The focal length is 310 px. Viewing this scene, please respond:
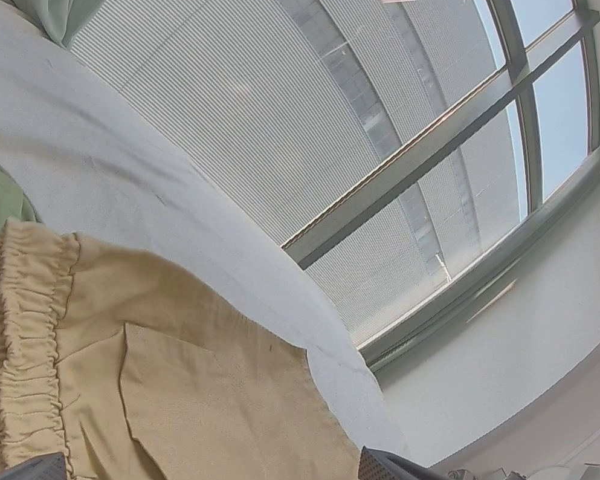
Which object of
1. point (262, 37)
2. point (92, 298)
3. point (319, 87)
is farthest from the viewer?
point (319, 87)

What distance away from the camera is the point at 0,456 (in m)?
0.054

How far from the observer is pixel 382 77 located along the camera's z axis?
4.299 ft

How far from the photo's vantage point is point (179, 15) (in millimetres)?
902

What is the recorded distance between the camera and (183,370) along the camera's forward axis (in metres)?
0.197

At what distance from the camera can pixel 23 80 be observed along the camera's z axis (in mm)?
312

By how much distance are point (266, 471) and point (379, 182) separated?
1439 mm

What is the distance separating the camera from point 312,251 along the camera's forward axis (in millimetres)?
1504

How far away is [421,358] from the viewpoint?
200.4 centimetres

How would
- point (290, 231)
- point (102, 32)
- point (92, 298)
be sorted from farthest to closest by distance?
point (290, 231)
point (102, 32)
point (92, 298)

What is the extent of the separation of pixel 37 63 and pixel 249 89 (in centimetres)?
79.8

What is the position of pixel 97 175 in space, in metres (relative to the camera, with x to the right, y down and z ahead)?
(-0.237, -0.088, 0.327)

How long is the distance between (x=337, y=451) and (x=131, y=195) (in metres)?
0.448

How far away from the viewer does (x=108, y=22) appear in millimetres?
804

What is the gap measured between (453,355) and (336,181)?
1.355m

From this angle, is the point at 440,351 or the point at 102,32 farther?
the point at 440,351

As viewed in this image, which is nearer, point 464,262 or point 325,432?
point 325,432

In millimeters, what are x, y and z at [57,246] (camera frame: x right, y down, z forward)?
(-95, -1, 101)

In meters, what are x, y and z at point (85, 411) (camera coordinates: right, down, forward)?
(-0.088, 0.072, 0.097)

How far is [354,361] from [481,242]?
1487 mm

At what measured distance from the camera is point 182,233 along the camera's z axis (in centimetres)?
45.0

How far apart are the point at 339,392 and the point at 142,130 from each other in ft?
2.523

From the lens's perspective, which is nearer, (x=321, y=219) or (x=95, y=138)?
(x=95, y=138)
